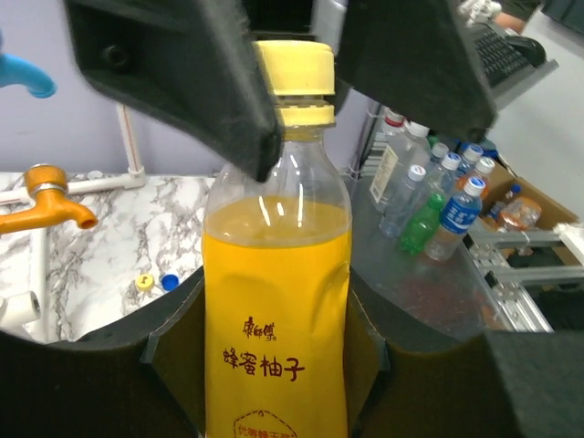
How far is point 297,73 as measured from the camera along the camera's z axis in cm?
8.3

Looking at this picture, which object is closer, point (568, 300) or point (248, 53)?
point (248, 53)

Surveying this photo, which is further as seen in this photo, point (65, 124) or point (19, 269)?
point (65, 124)

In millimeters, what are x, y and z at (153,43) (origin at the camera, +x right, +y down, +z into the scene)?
(-33, -42, 82)

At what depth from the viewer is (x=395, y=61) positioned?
12.1 cm

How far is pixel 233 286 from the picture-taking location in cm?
9.3

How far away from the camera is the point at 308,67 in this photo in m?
0.084

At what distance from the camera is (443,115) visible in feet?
0.364

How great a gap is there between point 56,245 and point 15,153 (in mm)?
287

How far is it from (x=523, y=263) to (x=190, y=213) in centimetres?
79.0

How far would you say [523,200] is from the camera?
1345mm

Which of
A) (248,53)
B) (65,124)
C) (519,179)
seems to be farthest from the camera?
(519,179)

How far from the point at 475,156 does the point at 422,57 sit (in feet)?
2.363

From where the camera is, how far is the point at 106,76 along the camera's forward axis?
10.1cm

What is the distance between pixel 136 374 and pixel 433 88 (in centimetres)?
11.0

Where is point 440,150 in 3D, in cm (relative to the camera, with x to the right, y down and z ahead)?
(32.1, -16.2, 78.7)

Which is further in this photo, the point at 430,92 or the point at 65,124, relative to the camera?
the point at 65,124

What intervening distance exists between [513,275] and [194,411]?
2.829 feet

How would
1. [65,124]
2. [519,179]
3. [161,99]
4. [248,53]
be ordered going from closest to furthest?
[248,53] < [161,99] < [65,124] < [519,179]

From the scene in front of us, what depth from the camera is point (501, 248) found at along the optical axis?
33.96 inches

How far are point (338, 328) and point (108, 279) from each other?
65.7 cm

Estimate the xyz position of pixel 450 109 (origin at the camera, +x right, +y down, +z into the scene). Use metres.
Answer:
(0.047, -0.035, 0.108)

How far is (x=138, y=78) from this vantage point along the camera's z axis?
96 millimetres
